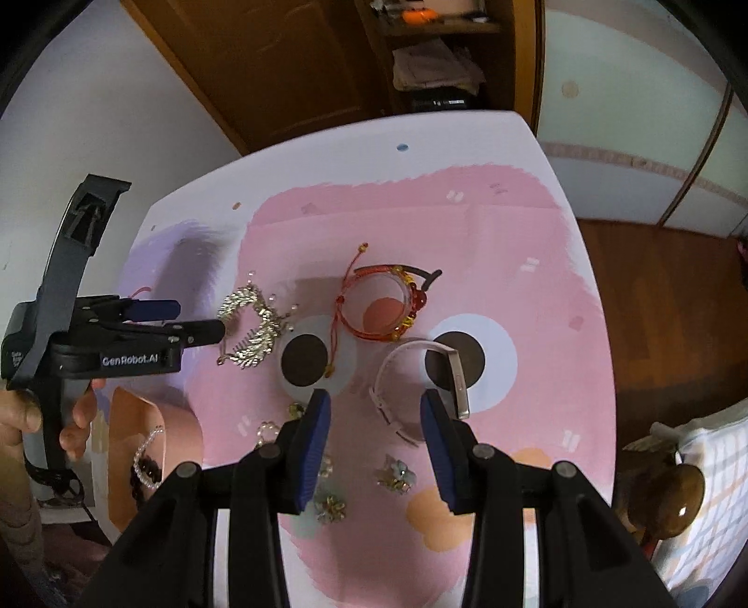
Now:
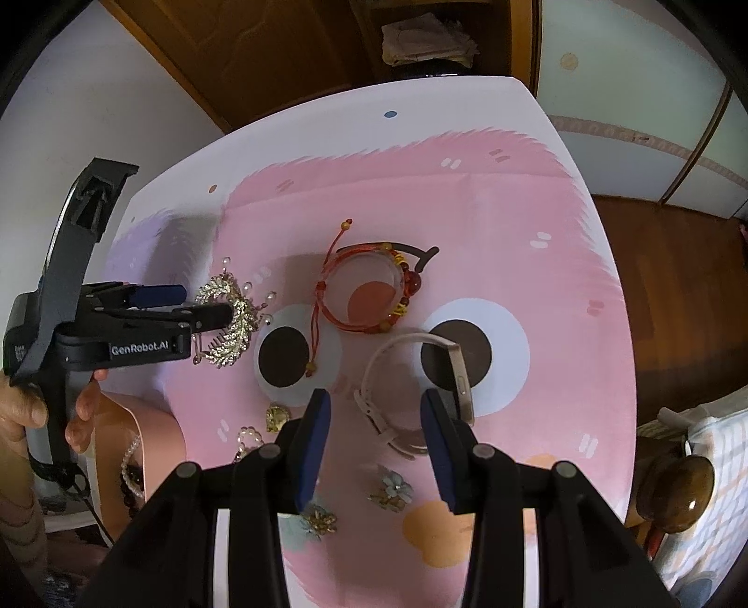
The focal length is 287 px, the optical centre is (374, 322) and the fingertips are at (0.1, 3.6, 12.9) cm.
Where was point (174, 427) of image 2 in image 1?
[193, 422]
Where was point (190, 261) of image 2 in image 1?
[215, 272]
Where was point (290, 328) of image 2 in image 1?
[311, 335]
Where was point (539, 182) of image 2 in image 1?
[532, 213]
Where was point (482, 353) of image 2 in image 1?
[477, 359]
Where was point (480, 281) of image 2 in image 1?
[478, 299]
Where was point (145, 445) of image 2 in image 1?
[167, 437]
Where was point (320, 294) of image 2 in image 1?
[340, 307]
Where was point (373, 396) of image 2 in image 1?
[384, 393]
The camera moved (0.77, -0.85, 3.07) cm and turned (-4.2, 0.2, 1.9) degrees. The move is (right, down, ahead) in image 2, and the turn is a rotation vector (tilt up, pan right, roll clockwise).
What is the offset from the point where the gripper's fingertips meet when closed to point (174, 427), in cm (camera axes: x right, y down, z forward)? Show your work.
In image 1: (193, 422)
Lens distortion: too large to triangulate
Depth by eye ≈ 19.1 cm
Right of the camera ≈ -17.3 cm
Down from the camera ≈ 9.1 cm
From the fingertips = (right, down, depth) - fingertips = (-17.3, 9.1, 19.1) - (0.1, 3.6, 12.9) = (-17.4, 5.5, 6.2) cm
Would closing now pinch that exact spot? no
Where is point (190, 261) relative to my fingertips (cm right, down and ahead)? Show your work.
In image 1: (215, 272)
Lens distortion: too large to triangulate
Depth by eye ≈ 24.5 cm
Right of the camera ≈ -19.0 cm
Down from the camera ≈ -6.3 cm
From the fingertips = (right, down, depth) - fingertips = (-19.0, -6.3, 24.5) - (0.1, 3.6, 12.9) = (-19.1, -9.9, 11.6) cm
Would closing now pinch that exact spot? no
